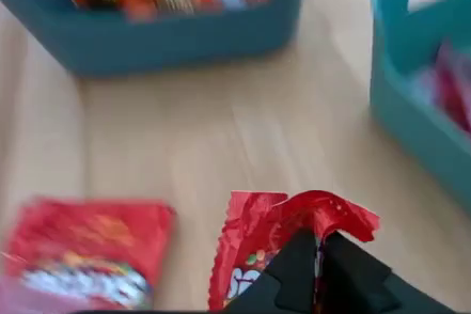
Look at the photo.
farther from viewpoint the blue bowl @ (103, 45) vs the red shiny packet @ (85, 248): the blue bowl
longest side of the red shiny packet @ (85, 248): 8.0 cm
